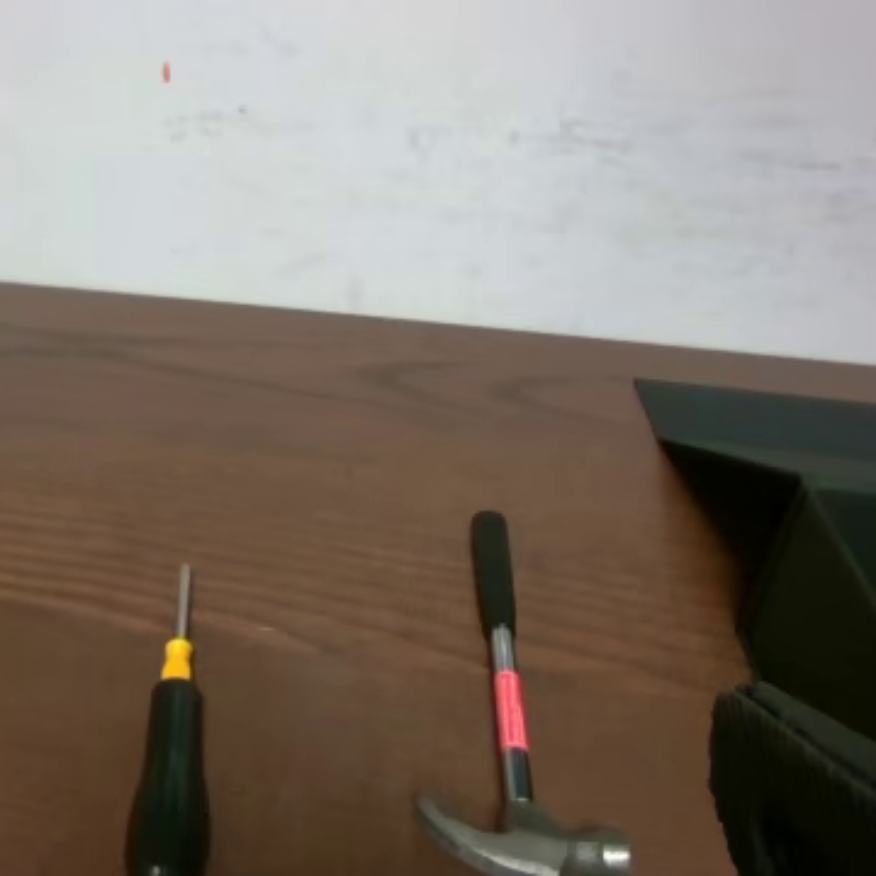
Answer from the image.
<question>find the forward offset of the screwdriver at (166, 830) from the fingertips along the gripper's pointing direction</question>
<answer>91 millimeters.</answer>
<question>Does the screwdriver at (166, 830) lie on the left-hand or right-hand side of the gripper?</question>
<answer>Left.</answer>
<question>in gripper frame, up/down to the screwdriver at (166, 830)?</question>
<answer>Down: 139 millimeters.</answer>
